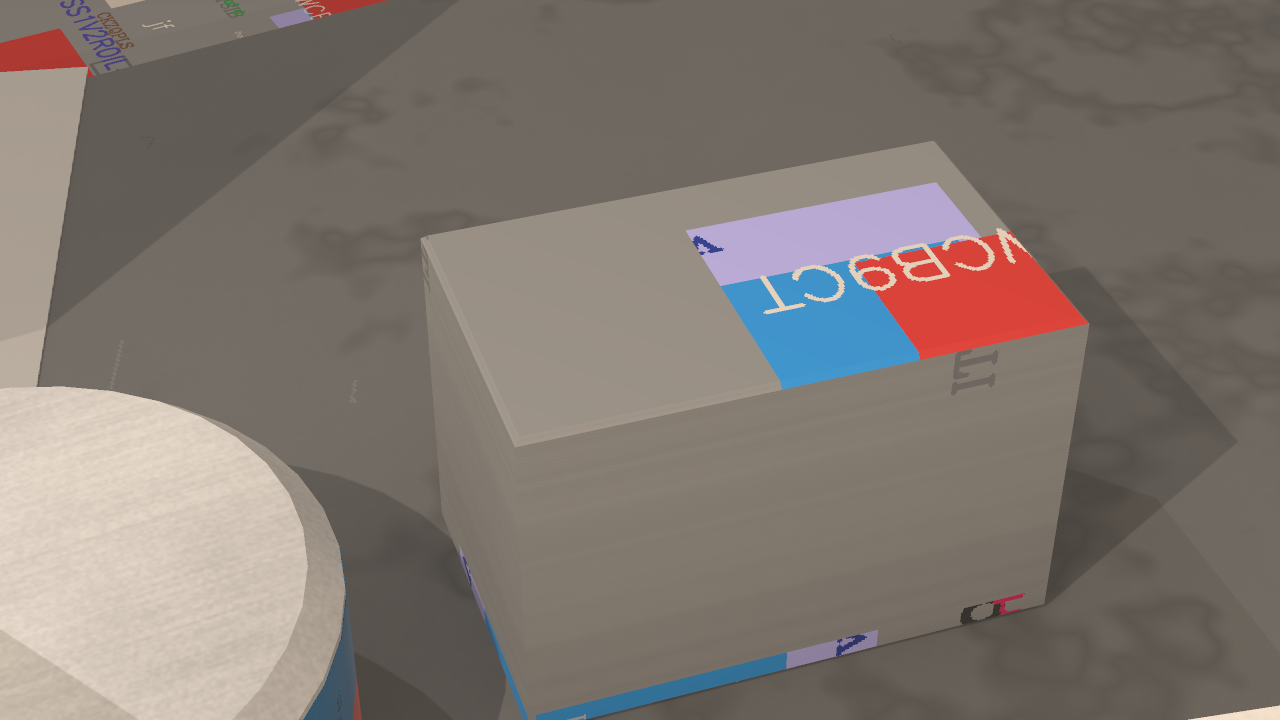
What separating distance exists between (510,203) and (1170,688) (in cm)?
14.9

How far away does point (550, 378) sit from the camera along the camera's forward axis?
0.829 ft

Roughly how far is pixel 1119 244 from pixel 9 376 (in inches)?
7.30

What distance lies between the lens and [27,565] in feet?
0.815

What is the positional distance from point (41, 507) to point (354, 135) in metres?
0.148

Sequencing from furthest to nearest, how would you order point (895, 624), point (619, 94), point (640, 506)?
1. point (619, 94)
2. point (895, 624)
3. point (640, 506)

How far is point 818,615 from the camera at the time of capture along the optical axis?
0.278 meters

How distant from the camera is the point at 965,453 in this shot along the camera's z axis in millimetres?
269

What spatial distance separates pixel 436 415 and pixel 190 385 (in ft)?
0.187

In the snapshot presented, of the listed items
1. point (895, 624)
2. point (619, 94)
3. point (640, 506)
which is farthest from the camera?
point (619, 94)

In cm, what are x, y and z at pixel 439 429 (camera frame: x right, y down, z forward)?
(-2.8, 1.0, 29.4)

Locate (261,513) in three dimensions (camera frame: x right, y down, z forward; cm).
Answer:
(-4.6, 1.9, 25.6)

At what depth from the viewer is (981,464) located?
27.1 centimetres

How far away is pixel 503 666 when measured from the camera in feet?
0.925

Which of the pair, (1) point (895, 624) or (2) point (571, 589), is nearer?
(2) point (571, 589)

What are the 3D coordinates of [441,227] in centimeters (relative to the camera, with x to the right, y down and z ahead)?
(-3.4, -2.3, 36.7)

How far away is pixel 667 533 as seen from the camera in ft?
0.854

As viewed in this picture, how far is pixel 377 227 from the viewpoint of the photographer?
367 mm

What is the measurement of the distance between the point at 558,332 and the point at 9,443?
7.1cm

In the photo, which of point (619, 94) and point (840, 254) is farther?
point (619, 94)

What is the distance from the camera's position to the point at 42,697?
23.2cm

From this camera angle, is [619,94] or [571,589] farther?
[619,94]

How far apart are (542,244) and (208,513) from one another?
5.5cm
